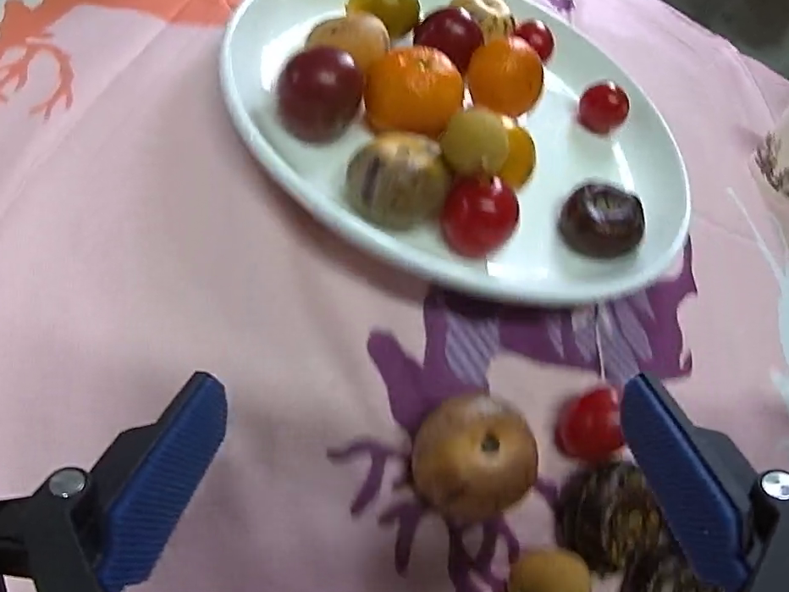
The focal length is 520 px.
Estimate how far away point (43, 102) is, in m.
0.190
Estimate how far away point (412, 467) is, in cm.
16.1
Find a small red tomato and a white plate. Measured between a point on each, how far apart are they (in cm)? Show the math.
Small red tomato: at (480, 215), depth: about 19.7 cm
White plate: at (537, 268), depth: about 22.3 cm
Gap across the image: about 3.6 cm
Depth gap = 22.3 - 19.7 = 2.6 cm
Total distance = sqrt(gap across the image^2 + depth gap^2) = sqrt(3.6^2 + 2.6^2) = 4.4 cm
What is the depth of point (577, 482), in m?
0.165
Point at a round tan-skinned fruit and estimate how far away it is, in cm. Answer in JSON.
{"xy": [475, 452], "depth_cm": 14.4}
